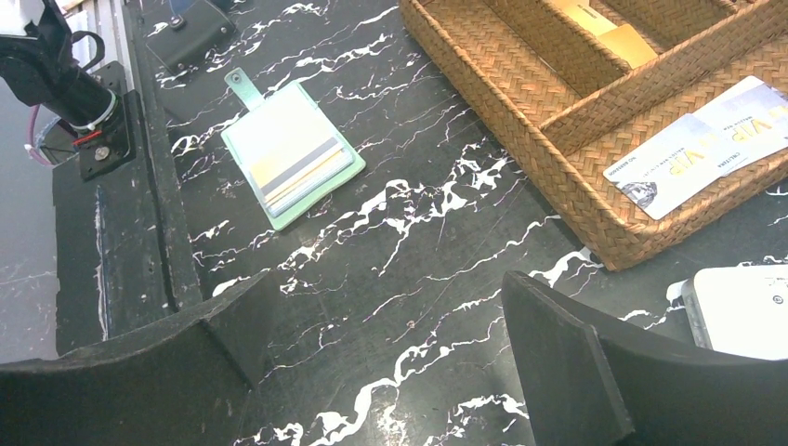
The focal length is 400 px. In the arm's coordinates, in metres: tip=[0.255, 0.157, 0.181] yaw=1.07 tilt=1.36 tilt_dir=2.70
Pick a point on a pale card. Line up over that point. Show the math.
Pale card: pixel (707, 143)
Going straight down, the gripper lands at: (436, 353)
Error right in the image ~ 0.217 m
Error up in the image ~ 0.141 m
Image right, in the arm's axes = (cos(yaw), sin(yaw)) = (cos(1.07), sin(1.07)) = (0.480, 0.877)
Image up, in the arm's axes = (-sin(yaw), cos(yaw)) = (-0.877, 0.480)
Move = error right * image right + error up * image up = 0.217 * (0.480, 0.877) + 0.141 * (-0.877, 0.480) = (-0.019, 0.258) m
New position = tip + move = (0.255, 0.157) + (-0.019, 0.258) = (0.236, 0.415) m
Distance to move = sqrt((-0.019)**2 + 0.258**2) = 0.259 m
Lined up to begin with (within 0.02 m)? 0.259 >= 0.02, so no
